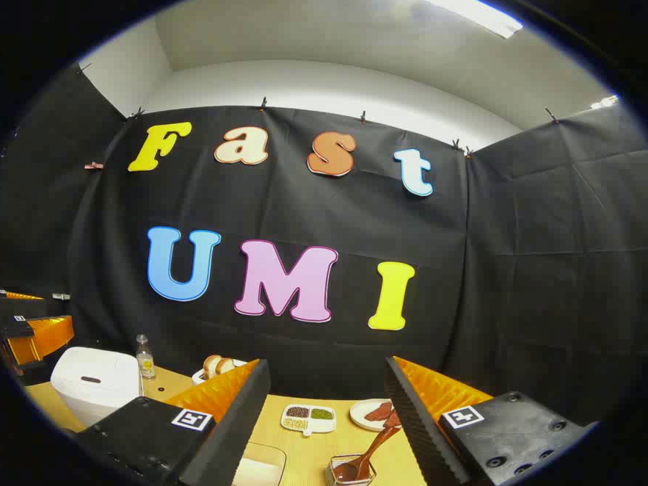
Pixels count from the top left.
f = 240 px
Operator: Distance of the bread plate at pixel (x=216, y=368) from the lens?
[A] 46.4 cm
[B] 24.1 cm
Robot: [A]
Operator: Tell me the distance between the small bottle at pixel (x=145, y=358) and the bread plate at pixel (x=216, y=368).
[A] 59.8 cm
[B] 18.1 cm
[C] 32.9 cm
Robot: [C]
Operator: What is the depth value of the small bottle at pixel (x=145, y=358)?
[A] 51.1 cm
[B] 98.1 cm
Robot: [A]
